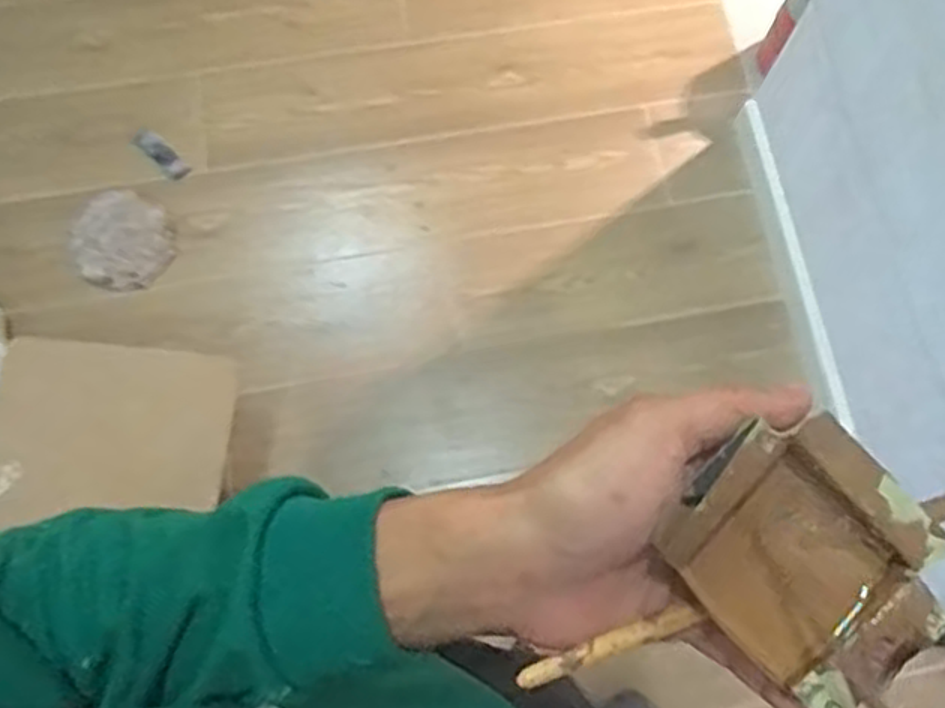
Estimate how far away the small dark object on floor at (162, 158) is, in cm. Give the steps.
Opposite edges: (138, 130), (184, 177)
Physical span: about 11.9 cm
Span in pixels = sqrt((184 - 138)^2 + (177 - 130)^2) = 66 px
Focal length: about 910 px
Distance = focal length * physical span / span in pixels = 910 * 11.9 / 66 = 164.1 cm
